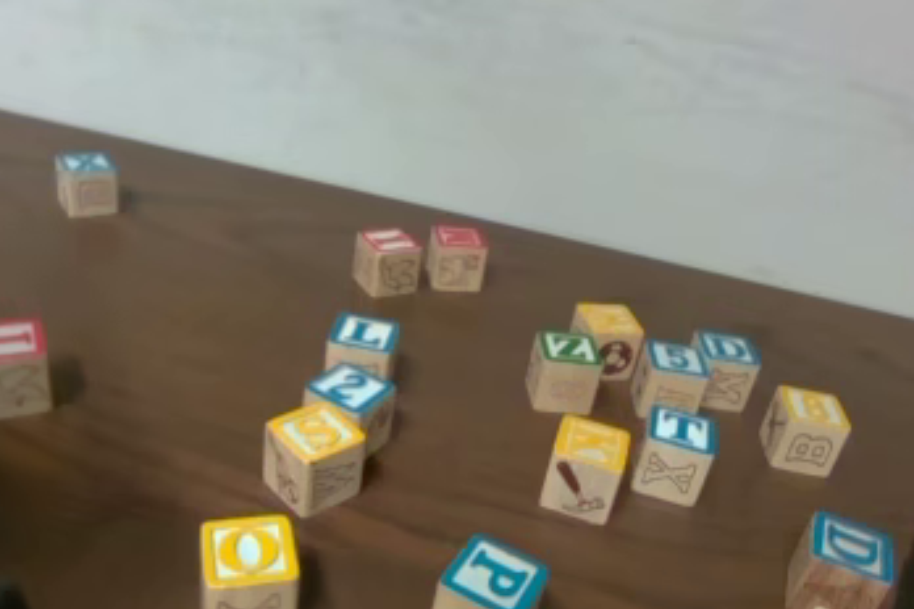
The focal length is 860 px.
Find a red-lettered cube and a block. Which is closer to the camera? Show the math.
Red-lettered cube: at (9, 379), depth: about 35.1 cm
Block: at (495, 581), depth: about 28.3 cm
Compare the depths: 28.3 < 35.1
Closer to the camera: block
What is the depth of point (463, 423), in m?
0.410
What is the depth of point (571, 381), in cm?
42.0
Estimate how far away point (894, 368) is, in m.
0.534
